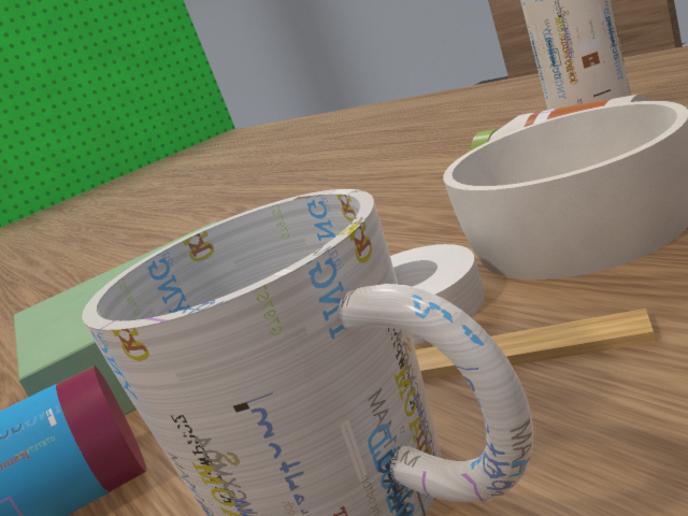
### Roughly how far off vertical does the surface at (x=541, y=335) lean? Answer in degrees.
90

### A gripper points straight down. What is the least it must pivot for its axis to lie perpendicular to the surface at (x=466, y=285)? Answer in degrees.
90

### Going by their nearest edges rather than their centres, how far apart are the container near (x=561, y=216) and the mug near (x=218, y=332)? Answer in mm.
97

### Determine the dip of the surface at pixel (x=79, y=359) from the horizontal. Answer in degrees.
90

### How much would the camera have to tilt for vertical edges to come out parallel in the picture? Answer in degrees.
18

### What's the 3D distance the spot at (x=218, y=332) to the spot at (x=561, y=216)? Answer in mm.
180

